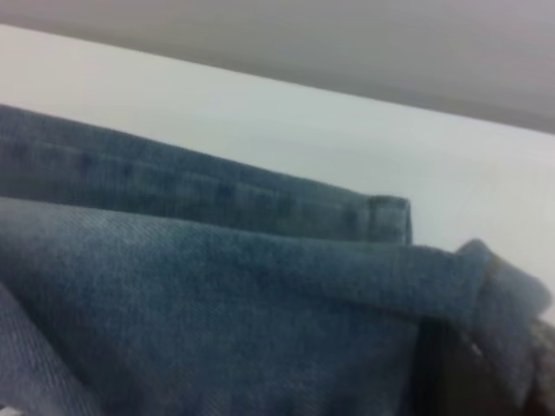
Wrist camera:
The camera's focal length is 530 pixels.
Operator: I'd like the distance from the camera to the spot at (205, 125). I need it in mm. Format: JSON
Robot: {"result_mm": 292}
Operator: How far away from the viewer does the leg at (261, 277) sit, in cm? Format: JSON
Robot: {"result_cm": 13.0}
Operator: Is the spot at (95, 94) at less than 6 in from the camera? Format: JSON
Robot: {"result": false}
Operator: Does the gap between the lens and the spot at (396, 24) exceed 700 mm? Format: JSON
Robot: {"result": false}
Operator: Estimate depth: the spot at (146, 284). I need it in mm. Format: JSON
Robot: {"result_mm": 128}
